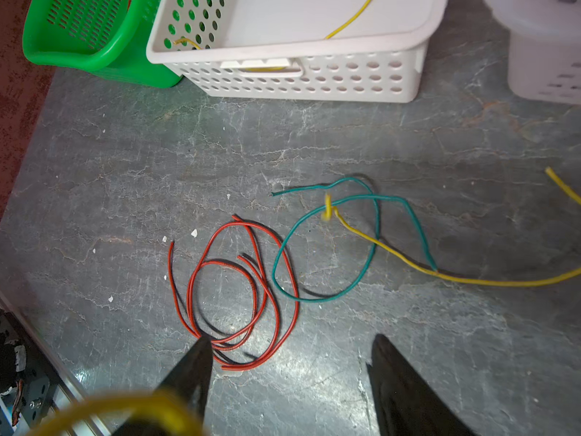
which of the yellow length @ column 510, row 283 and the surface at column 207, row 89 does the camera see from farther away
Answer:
surface at column 207, row 89
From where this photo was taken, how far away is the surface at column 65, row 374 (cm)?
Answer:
34.0
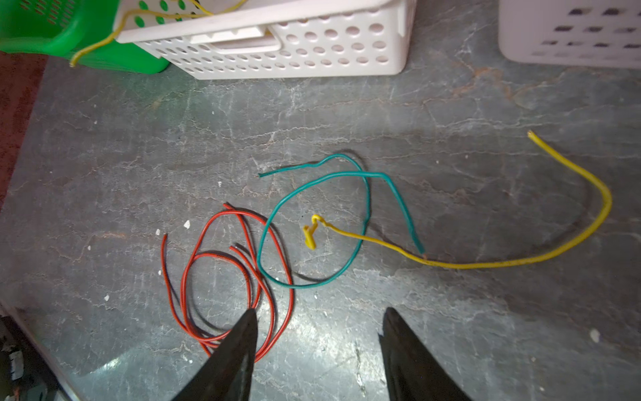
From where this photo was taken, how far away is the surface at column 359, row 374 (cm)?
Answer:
16.6
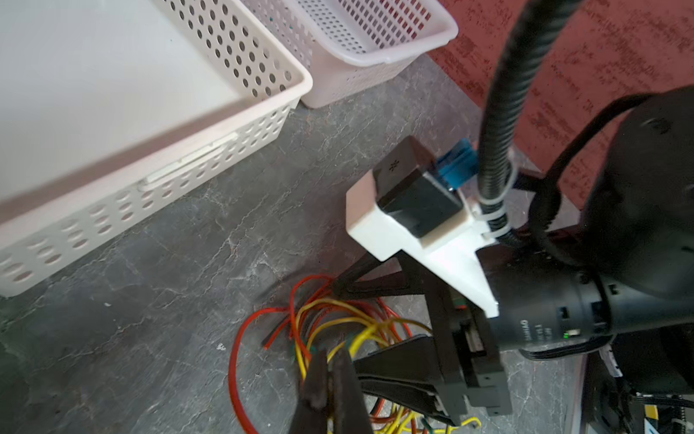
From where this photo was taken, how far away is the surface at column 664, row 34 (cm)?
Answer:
44.1
